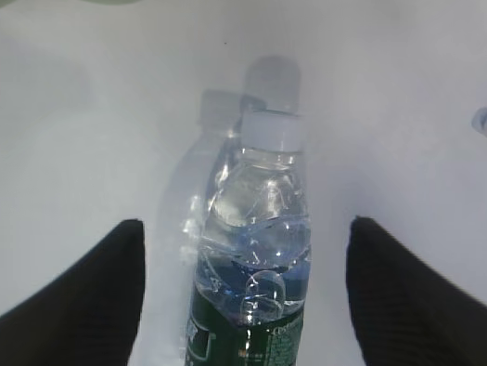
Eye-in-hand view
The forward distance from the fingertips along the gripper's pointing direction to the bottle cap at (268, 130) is 10.5 centimetres.
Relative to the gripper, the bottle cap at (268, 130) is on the right.
